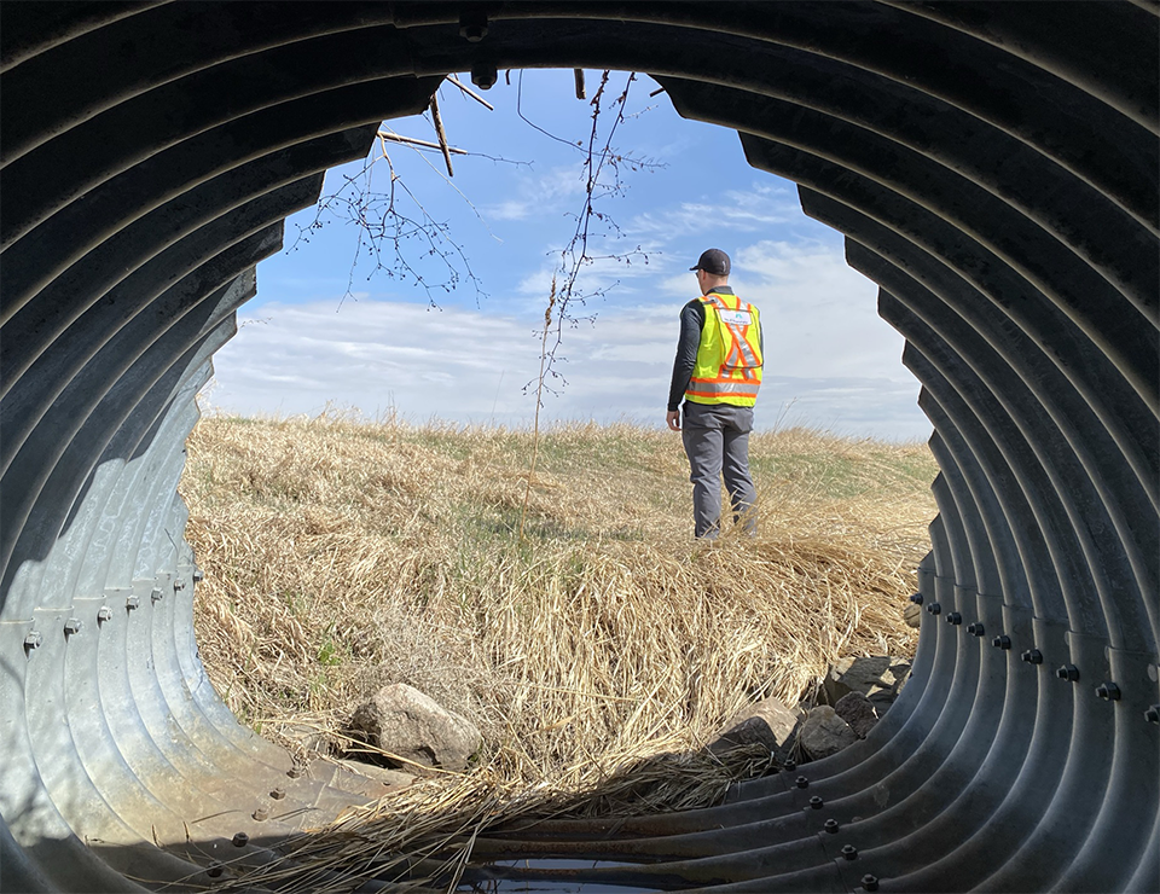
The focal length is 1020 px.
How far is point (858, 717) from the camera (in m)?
5.23
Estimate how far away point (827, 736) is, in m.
4.94
